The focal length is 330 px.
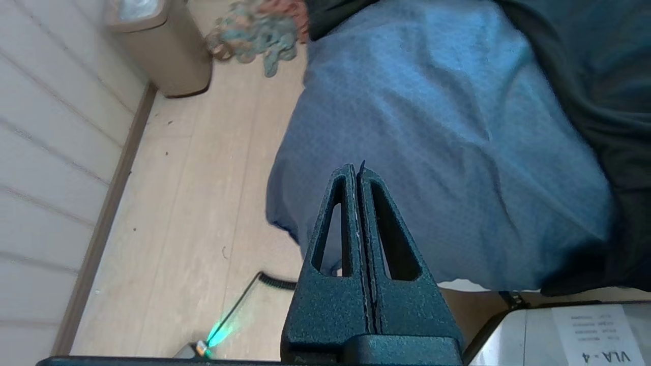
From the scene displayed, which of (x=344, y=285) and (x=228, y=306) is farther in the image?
(x=228, y=306)

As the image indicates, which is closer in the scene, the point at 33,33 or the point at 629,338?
the point at 629,338

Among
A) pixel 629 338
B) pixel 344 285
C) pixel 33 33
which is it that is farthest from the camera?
pixel 33 33

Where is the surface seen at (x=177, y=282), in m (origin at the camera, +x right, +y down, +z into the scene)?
(-0.386, 0.252, 0.848)

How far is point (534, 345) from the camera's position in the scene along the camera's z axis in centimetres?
45.2

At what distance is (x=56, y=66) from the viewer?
0.78 meters

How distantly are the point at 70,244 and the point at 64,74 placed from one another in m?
0.42

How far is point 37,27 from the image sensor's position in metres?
0.73

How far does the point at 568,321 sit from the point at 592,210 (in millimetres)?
269

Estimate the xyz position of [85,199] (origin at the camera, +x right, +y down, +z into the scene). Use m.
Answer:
(-0.643, 0.038, 0.868)

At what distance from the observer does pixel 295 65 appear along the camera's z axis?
108.4 centimetres

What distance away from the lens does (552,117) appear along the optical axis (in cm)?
27.7

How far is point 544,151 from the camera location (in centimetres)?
27.5

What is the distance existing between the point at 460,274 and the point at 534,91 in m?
0.20

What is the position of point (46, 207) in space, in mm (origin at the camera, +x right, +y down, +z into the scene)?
(-665, 53, 771)

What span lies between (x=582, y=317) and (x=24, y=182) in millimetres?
1078

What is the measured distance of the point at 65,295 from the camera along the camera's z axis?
831 millimetres

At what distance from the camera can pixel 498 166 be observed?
27.1cm

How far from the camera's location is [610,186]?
268 mm

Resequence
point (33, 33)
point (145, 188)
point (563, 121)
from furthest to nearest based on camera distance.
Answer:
1. point (145, 188)
2. point (33, 33)
3. point (563, 121)

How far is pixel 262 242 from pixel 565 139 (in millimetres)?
718

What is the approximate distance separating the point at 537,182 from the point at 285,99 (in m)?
0.86

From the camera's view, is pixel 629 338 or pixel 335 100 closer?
pixel 335 100
